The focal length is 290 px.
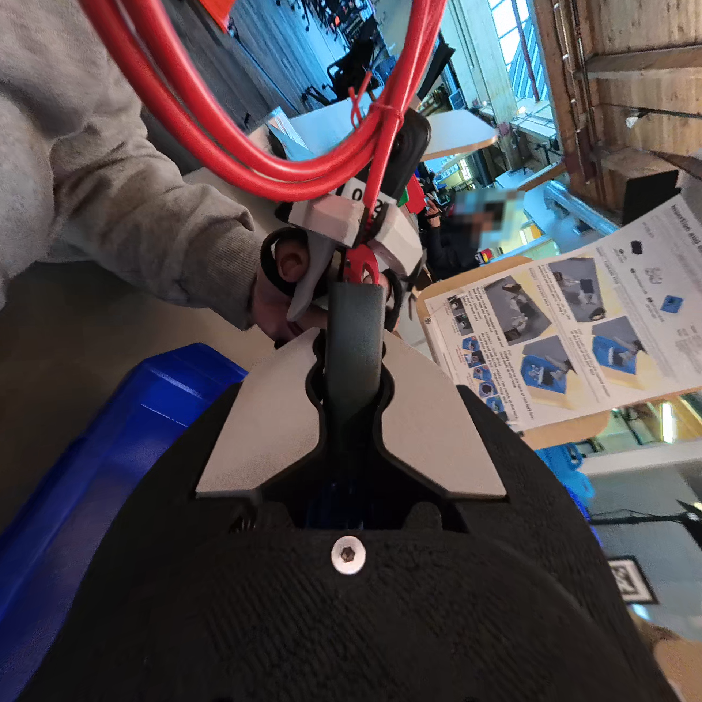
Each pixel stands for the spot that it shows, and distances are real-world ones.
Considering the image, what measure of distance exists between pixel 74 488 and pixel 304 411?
188 mm

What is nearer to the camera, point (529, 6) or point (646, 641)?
point (646, 641)

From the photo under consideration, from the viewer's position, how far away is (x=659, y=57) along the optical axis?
3145 millimetres

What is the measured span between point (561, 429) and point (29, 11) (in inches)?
25.84

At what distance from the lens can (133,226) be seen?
0.731 feet

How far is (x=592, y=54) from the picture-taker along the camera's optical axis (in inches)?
168.16

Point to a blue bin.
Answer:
(133, 418)

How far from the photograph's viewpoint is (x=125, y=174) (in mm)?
221

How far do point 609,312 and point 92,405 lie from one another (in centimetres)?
71.5

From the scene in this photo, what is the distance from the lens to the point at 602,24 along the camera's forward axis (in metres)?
3.876

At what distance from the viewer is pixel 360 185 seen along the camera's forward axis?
17.8 cm

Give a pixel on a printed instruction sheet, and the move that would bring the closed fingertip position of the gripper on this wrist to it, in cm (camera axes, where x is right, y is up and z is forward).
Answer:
[569,323], offset (38.2, 4.1, 36.9)

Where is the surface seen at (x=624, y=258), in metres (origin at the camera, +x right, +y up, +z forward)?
(0.471, 0.159, 0.507)

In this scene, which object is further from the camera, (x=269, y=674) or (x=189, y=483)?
(x=189, y=483)

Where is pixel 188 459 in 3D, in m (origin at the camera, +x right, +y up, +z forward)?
(-0.039, -0.026, 0.070)

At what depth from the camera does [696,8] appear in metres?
2.739

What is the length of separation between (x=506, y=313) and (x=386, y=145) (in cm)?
52.2

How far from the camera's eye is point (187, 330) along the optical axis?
12.71 inches

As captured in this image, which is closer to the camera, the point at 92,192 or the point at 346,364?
the point at 346,364

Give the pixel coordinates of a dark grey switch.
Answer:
(355, 342)
